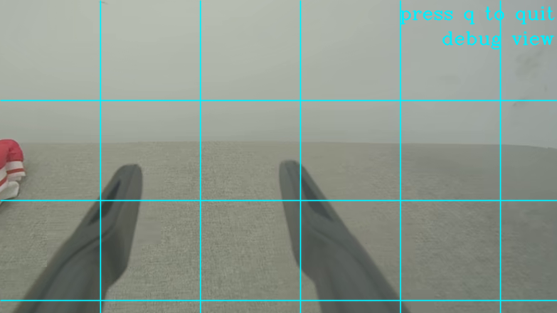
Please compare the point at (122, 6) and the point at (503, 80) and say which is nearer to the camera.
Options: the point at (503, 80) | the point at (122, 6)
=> the point at (122, 6)
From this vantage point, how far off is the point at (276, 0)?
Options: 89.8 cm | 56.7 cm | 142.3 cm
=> 56.7 cm
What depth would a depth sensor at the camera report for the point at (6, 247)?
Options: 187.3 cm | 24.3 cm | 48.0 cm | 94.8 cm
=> 24.3 cm
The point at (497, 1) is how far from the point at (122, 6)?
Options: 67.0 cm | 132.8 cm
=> 67.0 cm
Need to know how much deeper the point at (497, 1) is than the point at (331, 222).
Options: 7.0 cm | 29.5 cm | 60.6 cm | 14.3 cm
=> 60.6 cm
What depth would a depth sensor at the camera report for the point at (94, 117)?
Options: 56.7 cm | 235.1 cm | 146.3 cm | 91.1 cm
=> 56.7 cm
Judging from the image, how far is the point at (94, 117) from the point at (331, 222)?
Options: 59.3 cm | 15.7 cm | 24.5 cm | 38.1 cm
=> 59.3 cm
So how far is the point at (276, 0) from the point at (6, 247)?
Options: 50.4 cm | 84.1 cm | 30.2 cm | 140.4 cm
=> 50.4 cm
